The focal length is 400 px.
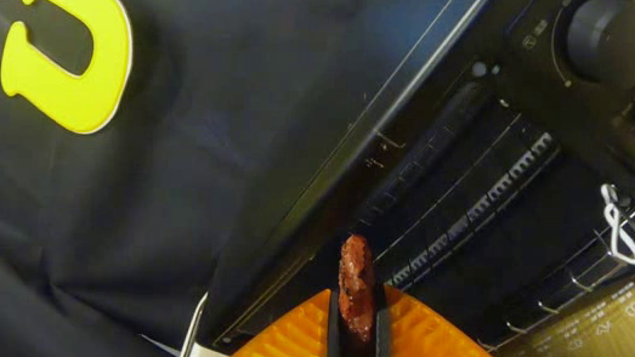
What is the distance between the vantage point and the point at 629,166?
13.8 centimetres

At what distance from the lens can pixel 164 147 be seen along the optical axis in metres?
0.595

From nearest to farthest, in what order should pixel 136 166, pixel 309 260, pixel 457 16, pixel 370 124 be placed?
pixel 457 16
pixel 370 124
pixel 309 260
pixel 136 166

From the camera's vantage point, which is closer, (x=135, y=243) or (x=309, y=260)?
(x=309, y=260)

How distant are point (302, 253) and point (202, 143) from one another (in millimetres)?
458

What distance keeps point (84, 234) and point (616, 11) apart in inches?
34.63

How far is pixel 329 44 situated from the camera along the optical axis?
0.469 m

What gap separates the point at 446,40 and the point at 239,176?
0.539m

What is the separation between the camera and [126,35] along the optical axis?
18.84 inches

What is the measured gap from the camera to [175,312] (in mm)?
795

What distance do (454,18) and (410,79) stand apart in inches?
1.08

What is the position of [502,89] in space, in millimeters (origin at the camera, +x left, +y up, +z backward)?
(-64, 34, -121)

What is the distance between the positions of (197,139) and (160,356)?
650 mm

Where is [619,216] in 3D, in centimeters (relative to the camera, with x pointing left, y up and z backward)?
(-15.0, -2.8, -15.3)

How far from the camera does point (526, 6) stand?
10.0 cm

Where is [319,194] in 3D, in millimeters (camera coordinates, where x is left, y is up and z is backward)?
(-1, -7, -153)

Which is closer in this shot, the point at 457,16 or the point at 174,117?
the point at 457,16

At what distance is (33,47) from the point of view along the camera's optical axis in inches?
19.84

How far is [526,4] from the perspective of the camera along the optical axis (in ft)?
0.326

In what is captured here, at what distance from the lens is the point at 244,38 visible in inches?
18.64

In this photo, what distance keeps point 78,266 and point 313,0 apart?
79.3 centimetres

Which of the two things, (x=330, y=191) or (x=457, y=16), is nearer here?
(x=457, y=16)

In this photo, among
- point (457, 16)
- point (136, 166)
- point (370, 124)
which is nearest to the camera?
point (457, 16)
